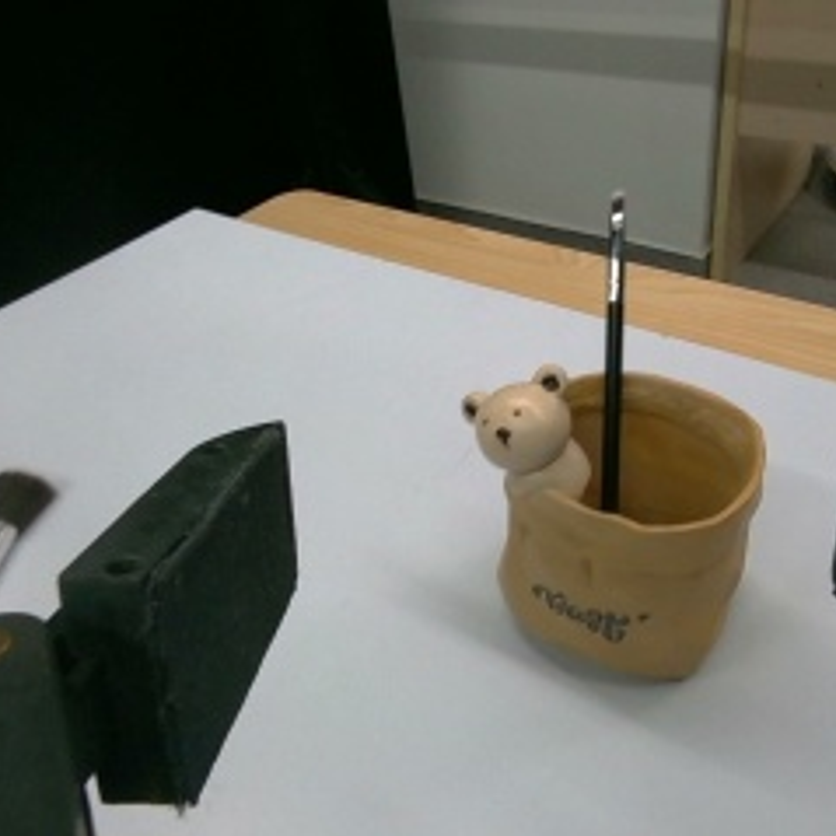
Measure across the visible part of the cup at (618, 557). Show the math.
Real size ≈ 9.5 cm
Edge pixels: (585, 656), (677, 381)
Size in pixels = √((677 − 585)² + (656 − 381)²) = 290 px
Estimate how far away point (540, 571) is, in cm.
23.8
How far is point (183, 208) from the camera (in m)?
1.472
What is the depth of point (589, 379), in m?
0.255
